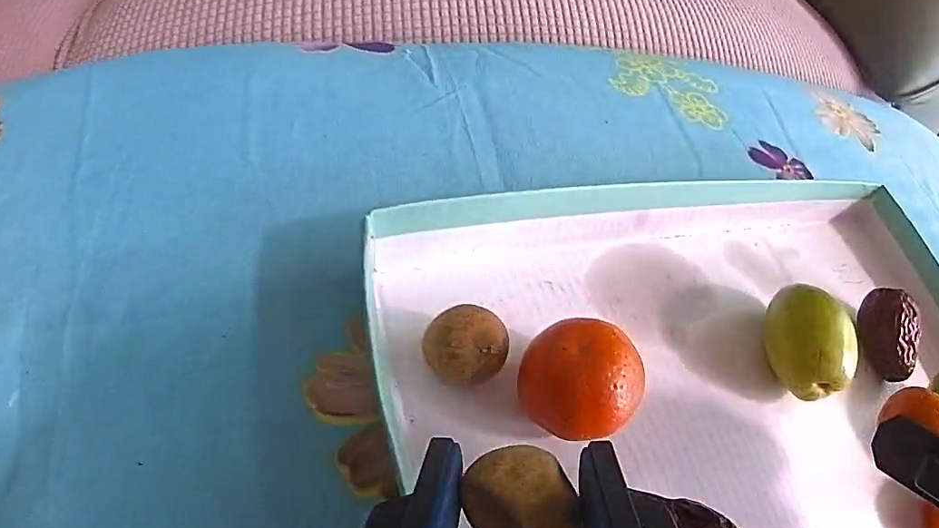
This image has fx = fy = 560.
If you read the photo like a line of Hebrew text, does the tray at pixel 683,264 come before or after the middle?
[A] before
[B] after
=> A
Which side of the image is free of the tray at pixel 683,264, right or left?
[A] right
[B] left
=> B
